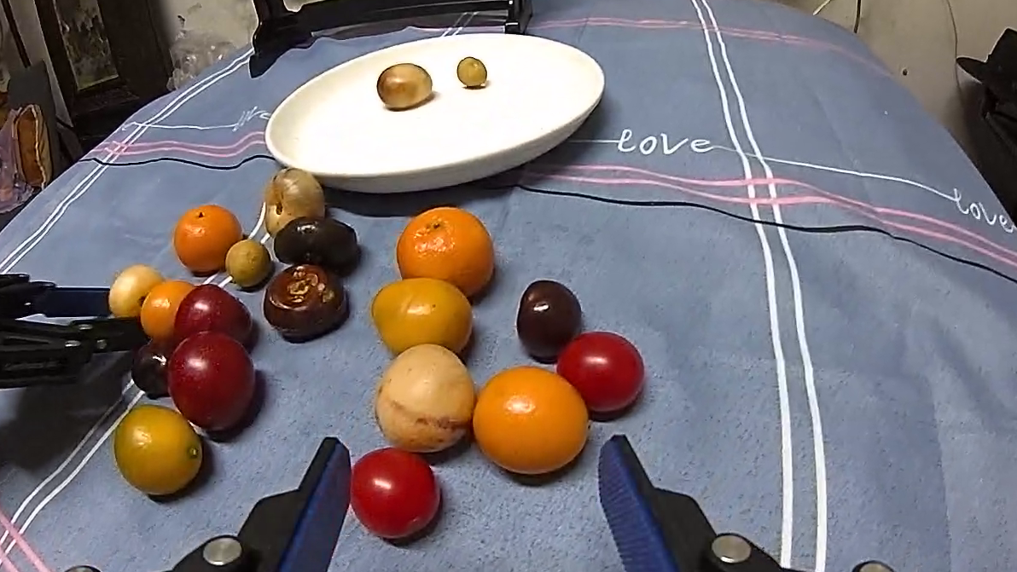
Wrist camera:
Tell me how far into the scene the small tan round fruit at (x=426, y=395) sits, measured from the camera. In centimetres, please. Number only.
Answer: 17.5
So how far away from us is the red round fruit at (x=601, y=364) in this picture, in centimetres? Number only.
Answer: 18.5
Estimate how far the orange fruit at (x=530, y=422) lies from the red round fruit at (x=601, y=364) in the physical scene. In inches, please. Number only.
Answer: 1.5
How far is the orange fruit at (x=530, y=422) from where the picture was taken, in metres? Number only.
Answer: 0.166
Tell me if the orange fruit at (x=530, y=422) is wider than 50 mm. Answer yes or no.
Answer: No
